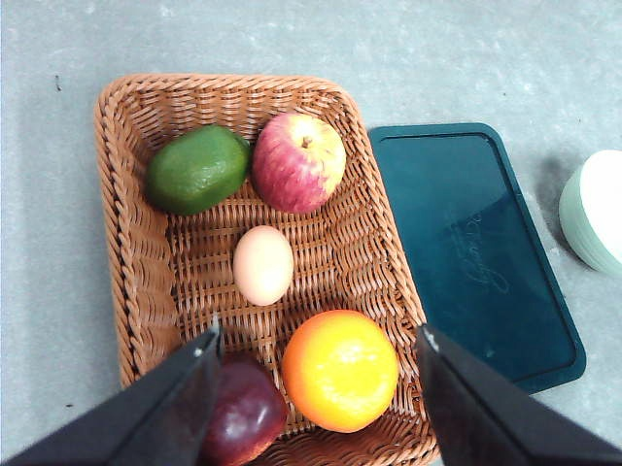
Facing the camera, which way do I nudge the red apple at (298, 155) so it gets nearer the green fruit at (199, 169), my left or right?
right
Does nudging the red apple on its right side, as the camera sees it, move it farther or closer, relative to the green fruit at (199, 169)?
closer
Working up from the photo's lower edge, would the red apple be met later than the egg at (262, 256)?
yes
